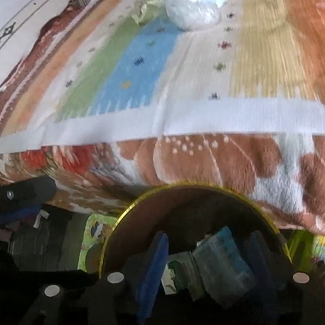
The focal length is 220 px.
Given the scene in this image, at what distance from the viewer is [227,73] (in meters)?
0.249

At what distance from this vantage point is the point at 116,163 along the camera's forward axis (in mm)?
298

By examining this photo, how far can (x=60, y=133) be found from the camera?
1.161 feet

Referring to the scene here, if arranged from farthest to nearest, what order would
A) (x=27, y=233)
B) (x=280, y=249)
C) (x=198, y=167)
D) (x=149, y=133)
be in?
(x=27, y=233) → (x=149, y=133) → (x=198, y=167) → (x=280, y=249)

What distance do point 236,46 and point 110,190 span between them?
0.992 ft

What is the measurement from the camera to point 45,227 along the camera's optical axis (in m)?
0.839

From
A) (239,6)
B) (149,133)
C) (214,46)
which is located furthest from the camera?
(239,6)

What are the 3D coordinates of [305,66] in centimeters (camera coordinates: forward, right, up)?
(21.6, 17.1, 12.8)

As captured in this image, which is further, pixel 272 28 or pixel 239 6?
pixel 239 6

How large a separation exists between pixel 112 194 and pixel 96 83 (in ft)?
0.665

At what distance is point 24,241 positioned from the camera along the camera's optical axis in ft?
2.458

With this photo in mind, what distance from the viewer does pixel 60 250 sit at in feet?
3.087

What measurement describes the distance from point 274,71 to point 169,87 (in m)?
0.134

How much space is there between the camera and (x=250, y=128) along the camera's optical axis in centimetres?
20.9

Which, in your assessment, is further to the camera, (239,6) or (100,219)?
(100,219)

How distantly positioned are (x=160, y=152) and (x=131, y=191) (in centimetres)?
11.6

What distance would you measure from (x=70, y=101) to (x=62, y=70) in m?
0.192

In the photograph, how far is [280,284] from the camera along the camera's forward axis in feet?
0.198

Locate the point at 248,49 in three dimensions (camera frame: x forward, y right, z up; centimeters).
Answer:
(26.1, 10.9, 16.0)

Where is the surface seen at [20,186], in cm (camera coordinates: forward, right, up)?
(12.6, -9.8, -1.3)

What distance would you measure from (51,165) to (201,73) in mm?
307

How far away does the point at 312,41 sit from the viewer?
0.765 ft

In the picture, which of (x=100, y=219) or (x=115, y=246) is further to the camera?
(x=100, y=219)
